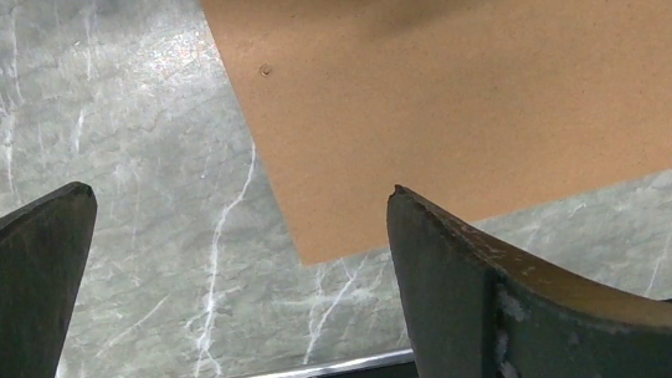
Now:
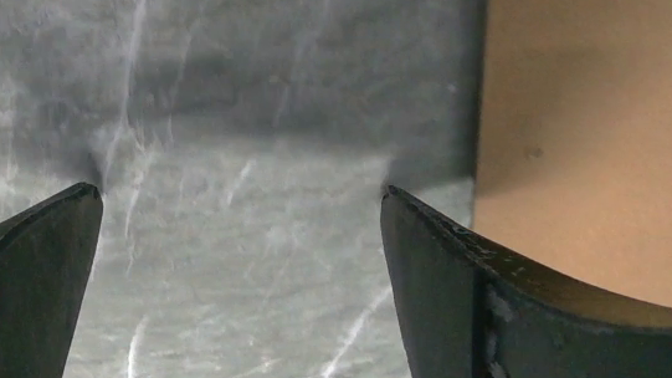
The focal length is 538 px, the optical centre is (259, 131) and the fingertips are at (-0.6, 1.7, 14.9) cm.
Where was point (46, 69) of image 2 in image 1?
out of view
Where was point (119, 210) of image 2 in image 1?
[1, 167]
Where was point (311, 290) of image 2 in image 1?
[165, 221]
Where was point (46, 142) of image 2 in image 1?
out of view
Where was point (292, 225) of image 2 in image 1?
[130, 162]
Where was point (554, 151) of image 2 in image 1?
[280, 67]
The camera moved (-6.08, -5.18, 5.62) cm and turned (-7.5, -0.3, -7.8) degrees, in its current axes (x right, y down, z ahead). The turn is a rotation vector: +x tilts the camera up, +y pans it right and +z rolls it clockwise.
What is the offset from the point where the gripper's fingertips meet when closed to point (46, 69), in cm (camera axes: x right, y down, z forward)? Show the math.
Match in image 1: out of view, so can't triangulate
Depth by eye ≈ 12.9 cm
Right of the camera = (x − centre x) × depth ÷ focal length = (46 − 259) × 12.9 ÷ 538 = -5.1 cm
Down from the camera = (y − centre y) × depth ÷ focal length = (69 − 131) × 12.9 ÷ 538 = -1.5 cm
Offset = (right, down, depth) − fingertips = (-5.1, -1.5, 12.9) − (-0.6, 1.7, 14.9) = (-4.5, -3.2, -2.0) cm
Is that point where the fingertips would close? no
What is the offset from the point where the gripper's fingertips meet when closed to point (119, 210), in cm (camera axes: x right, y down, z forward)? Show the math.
Match in image 1: (1, 167)
Lens distortion: small
Corrected for the turn = (1, 167) rotated by (7.5, 0.3, 7.8) degrees = (6, 61)
Parallax in y = 61 − 210 = -149 px
Pixels from centre = 61 − 131 = -70 px
Depth = (focal length × move down − pixels from centre × move ahead) ÷ parallax = (538 × (-5.18) − (-70) × 5.62) ÷ (-149) = (-2786.84 − (-393.4)) ÷ (-149) = -2393.44 ÷ (-149) = 16.1 cm
Right of the camera = (x − centre x) × depth ÷ focal length = (119 − 259) × 16.1 ÷ 538 = -4.2 cm
Down from the camera = (y − centre y) × depth ÷ focal length = (210 − 131) × 16.1 ÷ 538 = 2.4 cm
Offset = (right, down, depth) − fingertips = (-4.2, 2.4, 16.1) − (-0.6, 1.7, 14.9) = (-3.6, 0.7, 1.2) cm
Is that point where the fingertips would close? maybe
